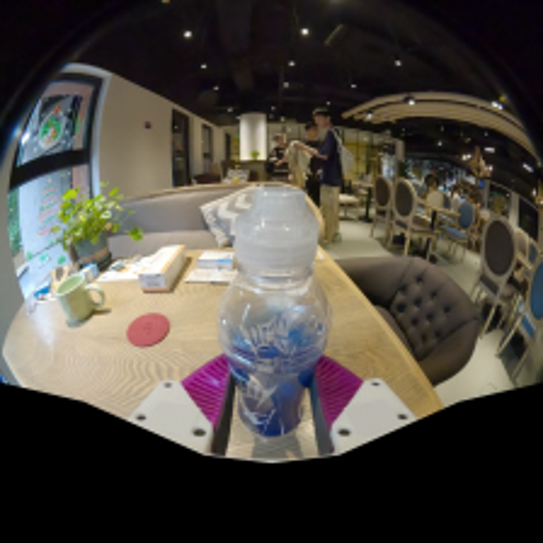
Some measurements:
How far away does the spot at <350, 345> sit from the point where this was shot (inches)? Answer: Roughly 12.2 in.
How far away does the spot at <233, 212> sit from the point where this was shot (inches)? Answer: Roughly 50.0 in.
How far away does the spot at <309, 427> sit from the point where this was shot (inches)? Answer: Roughly 7.5 in.
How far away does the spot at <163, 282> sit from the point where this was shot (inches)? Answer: Roughly 16.7 in.
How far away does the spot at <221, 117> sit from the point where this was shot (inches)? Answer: Roughly 178.6 in.
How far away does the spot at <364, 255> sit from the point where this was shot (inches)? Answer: Roughly 94.6 in.
